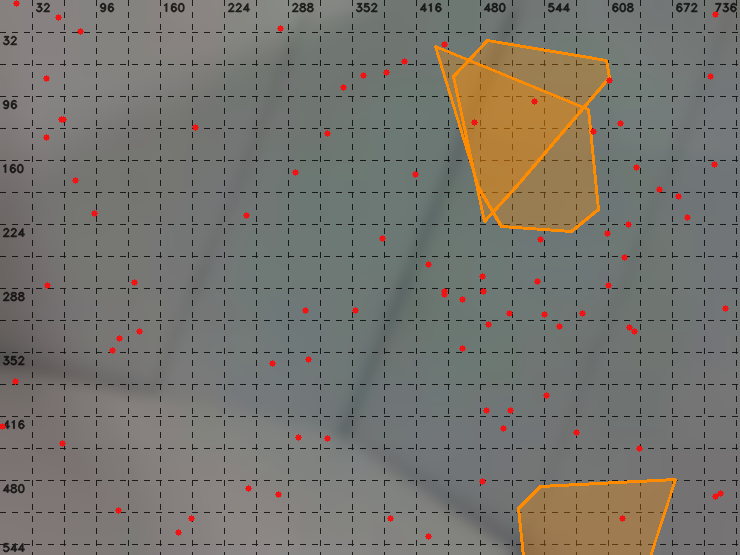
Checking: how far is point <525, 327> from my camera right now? approximately 44.9in
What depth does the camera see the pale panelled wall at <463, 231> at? approximately 50.3in
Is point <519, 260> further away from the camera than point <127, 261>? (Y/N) Y
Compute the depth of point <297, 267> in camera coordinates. approximately 46.3in
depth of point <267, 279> approximately 45.0in
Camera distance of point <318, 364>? approximately 49.1in
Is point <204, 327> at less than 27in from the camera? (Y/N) N
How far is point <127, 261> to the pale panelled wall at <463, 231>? approximately 23.2in
